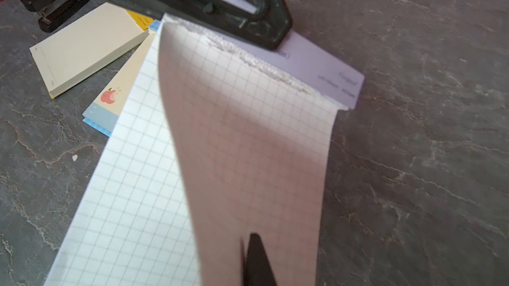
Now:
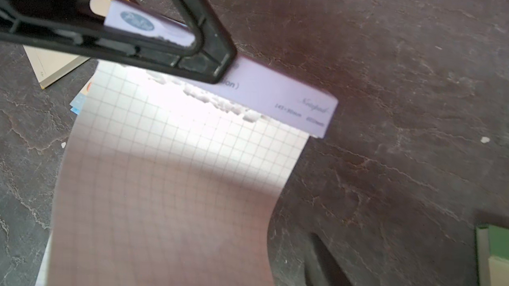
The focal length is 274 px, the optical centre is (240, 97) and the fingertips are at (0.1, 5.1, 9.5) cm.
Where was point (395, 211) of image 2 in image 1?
[438, 228]
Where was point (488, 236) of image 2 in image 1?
out of view
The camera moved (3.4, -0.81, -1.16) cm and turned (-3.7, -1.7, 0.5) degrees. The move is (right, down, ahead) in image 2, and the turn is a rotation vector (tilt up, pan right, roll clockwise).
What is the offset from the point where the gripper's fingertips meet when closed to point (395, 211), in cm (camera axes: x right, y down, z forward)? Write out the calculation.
Match in image 1: (438, 228)
Lens distortion: small
Without the rotation = (438, 228) rotated by (3.7, 1.7, -0.5) degrees = (446, 208)
Parallax in x = 446 - 395 = 51 px
Pixels from centre = 446 - 240 = 206 px
Depth = (focal length × move right - pixels from centre × move ahead) / parallax = (274 × 3.4 - 206 × (-1.16)) / 51 = (931.6 - (-238.96)) / 51 = 1170.56 / 51 = 23.0 cm
Right of the camera ≈ 13.1 cm
Down from the camera ≈ 8.9 cm
Offset = (right, down, depth) - fingertips = (13.1, 8.9, 23.0) - (0.1, 5.1, 9.5) = (13.0, 3.8, 13.5) cm
Between the fingers? no
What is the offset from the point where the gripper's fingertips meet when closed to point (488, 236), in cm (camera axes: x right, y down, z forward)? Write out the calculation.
Match in image 1: out of view, so can't triangulate
Depth by eye ≈ 20.1 cm
Right of the camera ≈ 18.2 cm
Down from the camera ≈ 9.6 cm
Offset = (right, down, depth) - fingertips = (18.2, 9.6, 20.1) - (0.1, 5.1, 9.5) = (18.1, 4.5, 10.6) cm
Between the fingers? no
